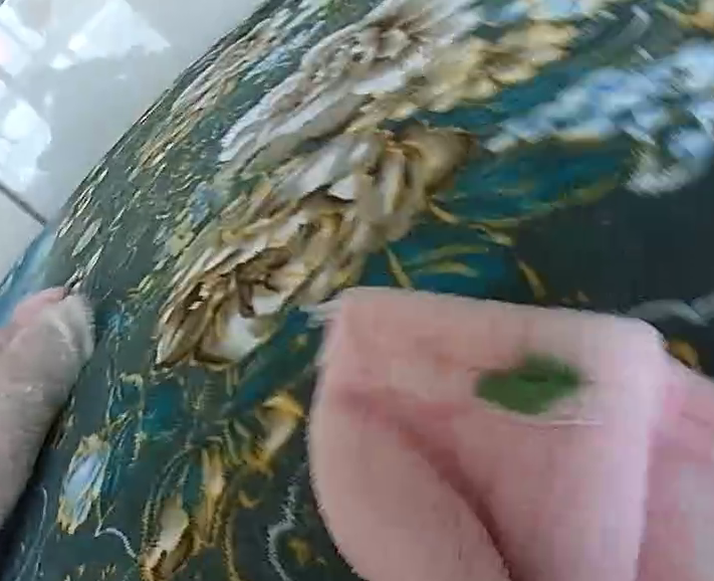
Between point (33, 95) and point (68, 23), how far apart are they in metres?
0.220

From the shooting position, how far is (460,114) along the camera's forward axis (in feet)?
0.996

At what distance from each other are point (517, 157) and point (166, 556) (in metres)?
0.219

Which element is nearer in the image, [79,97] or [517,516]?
[517,516]

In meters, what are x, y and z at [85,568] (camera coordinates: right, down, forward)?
(-0.152, 0.135, 0.284)

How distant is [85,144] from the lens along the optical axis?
5.400 feet

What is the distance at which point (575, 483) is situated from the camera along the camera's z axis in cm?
11.4

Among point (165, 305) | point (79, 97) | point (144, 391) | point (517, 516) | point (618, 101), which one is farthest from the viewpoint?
point (79, 97)

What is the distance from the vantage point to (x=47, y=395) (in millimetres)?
423

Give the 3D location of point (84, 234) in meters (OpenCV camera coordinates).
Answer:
(-0.406, -0.104, 0.863)

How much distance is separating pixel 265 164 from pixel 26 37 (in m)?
1.504

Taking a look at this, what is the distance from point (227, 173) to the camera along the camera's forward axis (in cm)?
50.5

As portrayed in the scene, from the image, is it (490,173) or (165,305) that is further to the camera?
(165,305)

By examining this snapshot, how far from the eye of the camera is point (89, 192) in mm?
1137

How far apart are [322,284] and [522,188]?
97 millimetres

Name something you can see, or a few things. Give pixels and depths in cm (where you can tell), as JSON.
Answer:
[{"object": "cover", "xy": [571, 124], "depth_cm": 23.6}, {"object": "pink garment", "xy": [521, 453]}]

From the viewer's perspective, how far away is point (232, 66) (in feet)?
2.931

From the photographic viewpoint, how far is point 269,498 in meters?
0.207
